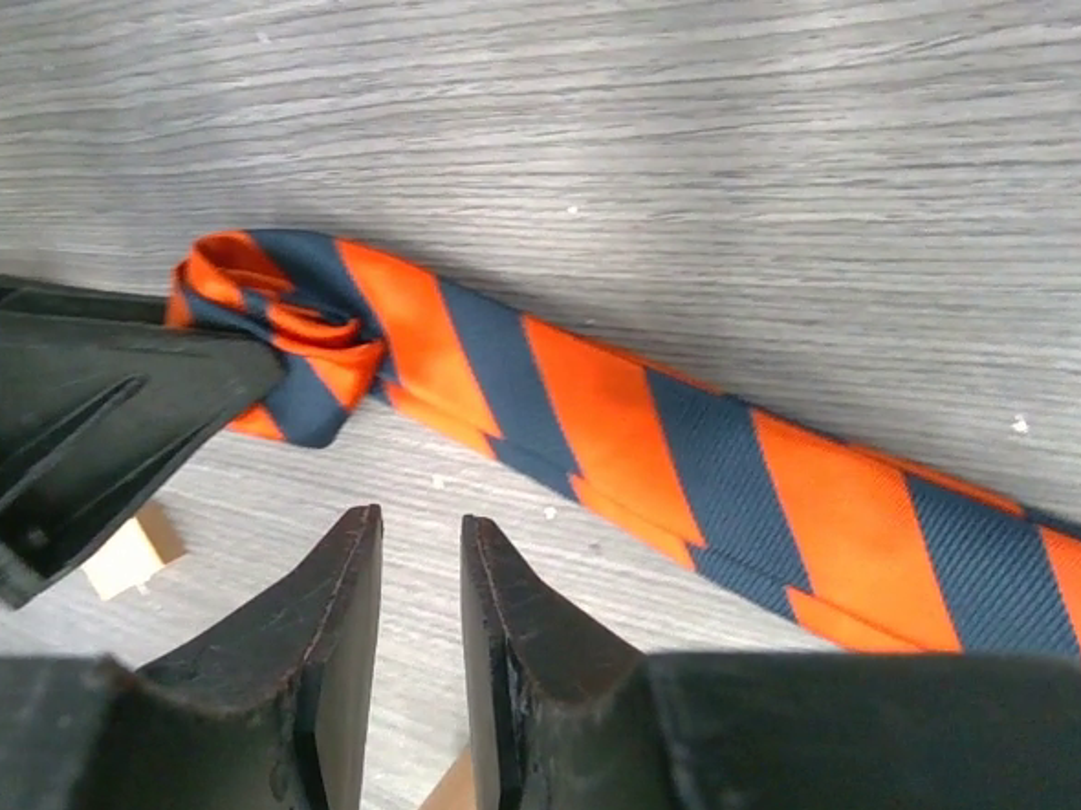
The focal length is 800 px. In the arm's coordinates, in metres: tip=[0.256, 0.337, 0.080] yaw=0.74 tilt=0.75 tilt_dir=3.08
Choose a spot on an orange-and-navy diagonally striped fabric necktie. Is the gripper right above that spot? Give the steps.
Orange-and-navy diagonally striped fabric necktie: at (871, 548)
Spot straight below the gripper: (542, 442)
Offset right in the picture ≈ 0.073 m
Offset up in the picture ≈ -0.008 m
Picture right, in the arm's axes = (cos(yaw), sin(yaw)) = (cos(0.74), sin(0.74)) = (0.738, 0.674)
Picture up, in the arm's axes = (-sin(yaw), cos(yaw)) = (-0.674, 0.738)
Move = offset right × picture right + offset up × picture up = 0.073 × (0.738, 0.674) + (-0.008) × (-0.674, 0.738) = (0.059, 0.043) m
Goal = tip + move = (0.256, 0.337) + (0.059, 0.043) = (0.315, 0.380) m
Length of the move = √(0.059² + 0.043²) = 0.073 m
Lined up (within 0.02 m)? 0.073 ≥ 0.02, so no
